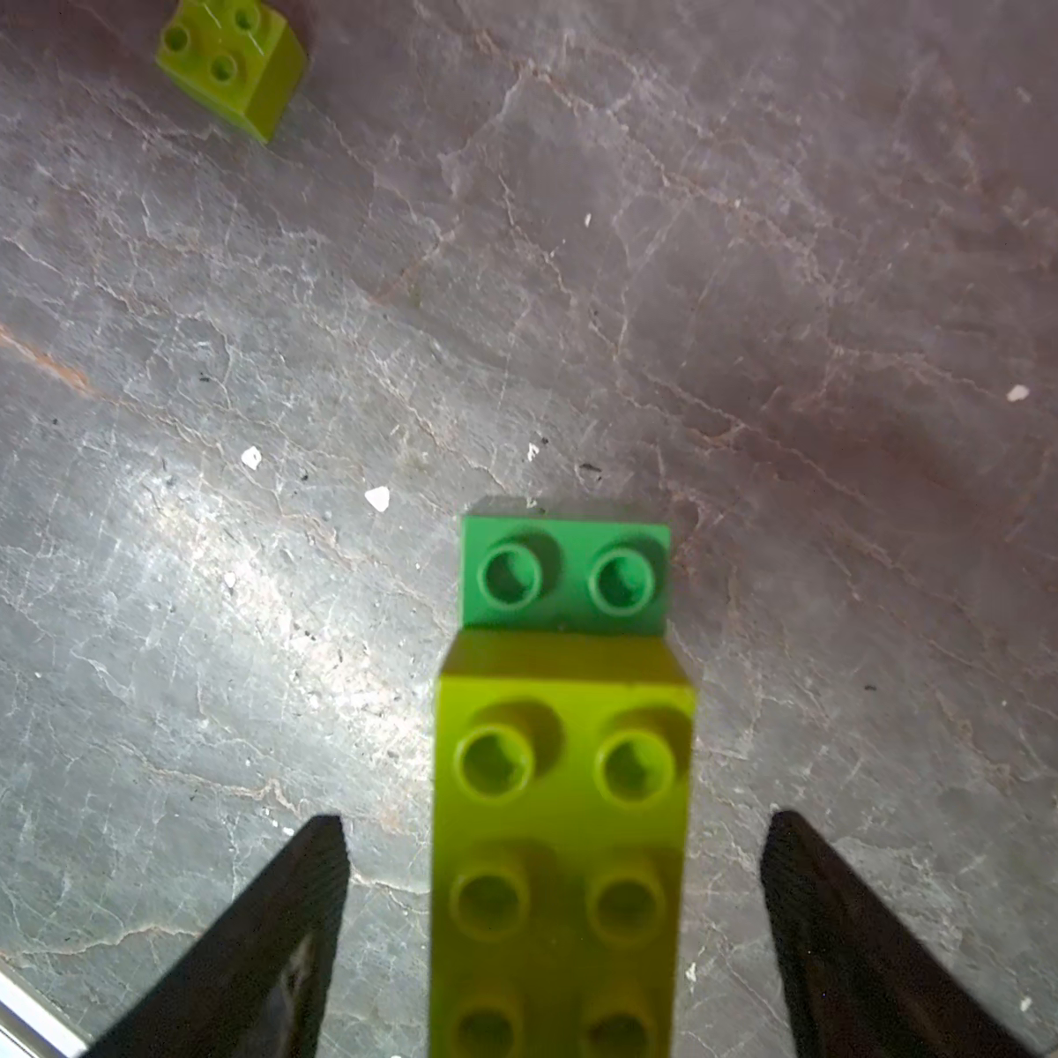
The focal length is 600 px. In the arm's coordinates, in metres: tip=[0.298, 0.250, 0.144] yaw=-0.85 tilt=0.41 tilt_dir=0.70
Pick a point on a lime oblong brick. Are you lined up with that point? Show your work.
Lime oblong brick: pixel (568, 915)
Spot straight below the gripper: (552, 856)
Error right in the picture: about 0.002 m
Error up in the picture: about 0.008 m, after correcting for the viewing angle (in raw pixels, the point is below the landing spot)
Picture right, in the arm's axes = (cos(yaw), sin(yaw)) = (cos(-0.85), sin(-0.85)) = (0.660, -0.751)
Picture up, in the arm's axes = (-sin(yaw), cos(yaw)) = (0.751, 0.660)
Move = error right * picture right + error up * picture up = 0.002 * (0.660, -0.751) + 0.008 * (0.751, 0.660) = (0.007, 0.004) m
Target = tip + move = (0.298, 0.250) + (0.007, 0.004) = (0.305, 0.254) m
Length of the move = sqrt(0.007^2 + 0.004^2) = 0.008 m
Lined up (within 0.02 m)? 0.008 < 0.02, so yes
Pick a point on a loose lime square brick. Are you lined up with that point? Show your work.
Loose lime square brick: pixel (231, 65)
Spot straight below the gripper: (552, 856)
Error right in the picture: about -0.103 m
Error up in the picture: about 0.178 m
Picture right, in the arm's axes = (cos(yaw), sin(yaw)) = (cos(-0.85), sin(-0.85)) = (0.660, -0.751)
Picture up, in the arm's axes = (-sin(yaw), cos(yaw)) = (0.751, 0.660)
Move = error right * picture right + error up * picture up = -0.103 * (0.660, -0.751) + 0.178 * (0.751, 0.660) = (0.066, 0.195) m
Target = tip + move = (0.298, 0.250) + (0.066, 0.195) = (0.364, 0.445) m
Length of the move = sqrt(0.066^2 + 0.195^2) = 0.206 m
Lined up (within 0.02 m)? 0.206 >= 0.02, so no
